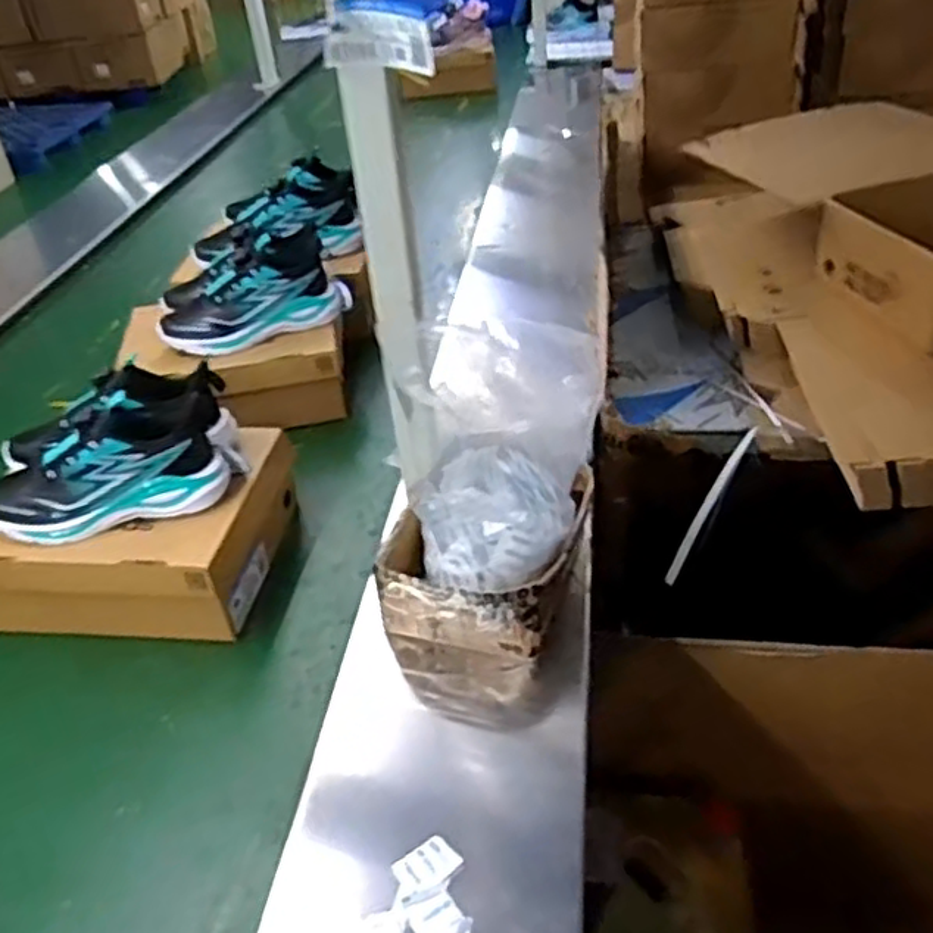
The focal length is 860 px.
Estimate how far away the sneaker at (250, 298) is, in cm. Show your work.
Edge pixels: (162, 340), (321, 247)
Actual size parallel to the image plane ≈ 25.6 cm
Size in the image = √((321 - 162)² + (340 - 247)²) = 184 px
Depth = focal length · actual size / size in the image = 860 · 25.6 / 184 = 119.7 cm
